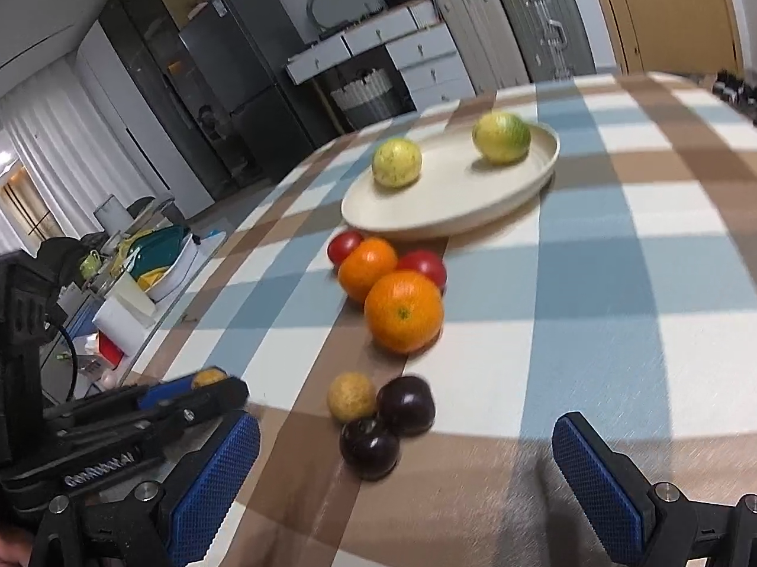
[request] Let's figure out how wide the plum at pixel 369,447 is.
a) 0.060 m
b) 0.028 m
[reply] b)
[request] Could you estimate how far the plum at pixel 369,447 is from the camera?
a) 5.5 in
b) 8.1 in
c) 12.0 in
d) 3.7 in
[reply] a)
